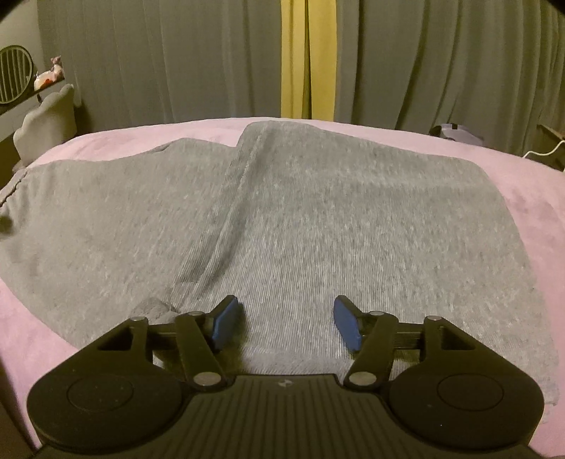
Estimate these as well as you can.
Of the point at (278, 71) and the point at (223, 167), the shallower in depth is the point at (223, 167).
The distance separating the point at (136, 101) and the point at (195, 92) is roughly 14.7 inches.
The additional distance from the camera to the point at (335, 143), beyond the point at (397, 181), is 1.6 inches.
